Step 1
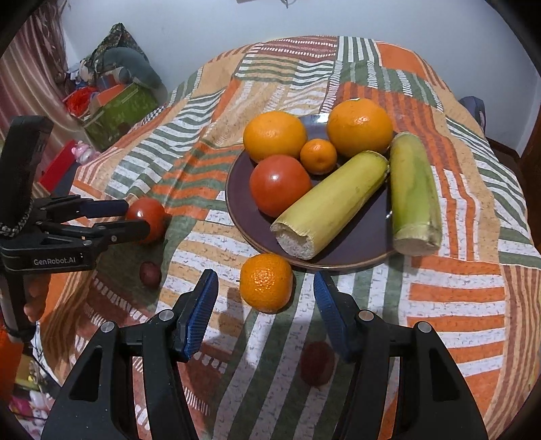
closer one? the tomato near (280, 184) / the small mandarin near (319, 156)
tomato
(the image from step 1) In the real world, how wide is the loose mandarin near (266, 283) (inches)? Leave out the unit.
1.3
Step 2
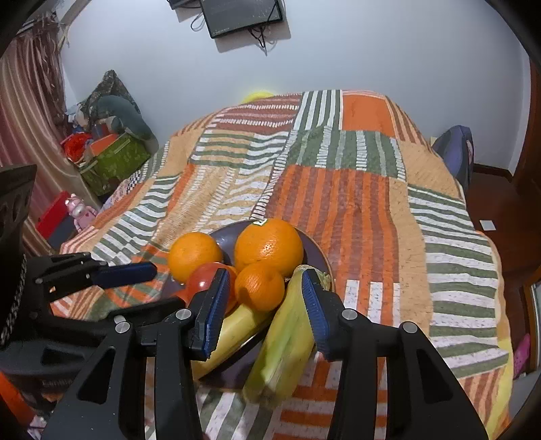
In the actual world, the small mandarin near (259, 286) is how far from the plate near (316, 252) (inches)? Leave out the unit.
3.2
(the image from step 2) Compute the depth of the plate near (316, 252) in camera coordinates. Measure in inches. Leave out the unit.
7.9
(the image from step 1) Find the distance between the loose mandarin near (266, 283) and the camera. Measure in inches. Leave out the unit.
4.6
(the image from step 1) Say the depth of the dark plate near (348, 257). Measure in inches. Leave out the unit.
5.2
